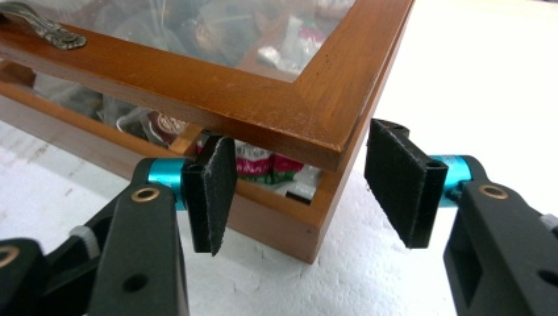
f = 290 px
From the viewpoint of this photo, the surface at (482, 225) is 61 millimetres away.
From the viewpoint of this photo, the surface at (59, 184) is 171 millimetres away.
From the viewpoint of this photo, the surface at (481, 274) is 66 millimetres away.
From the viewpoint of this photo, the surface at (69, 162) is 179 millimetres away.
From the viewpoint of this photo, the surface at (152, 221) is 61 millimetres away.
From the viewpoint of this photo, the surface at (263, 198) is 103 millimetres away.
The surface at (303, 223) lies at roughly 101 millimetres from the camera.
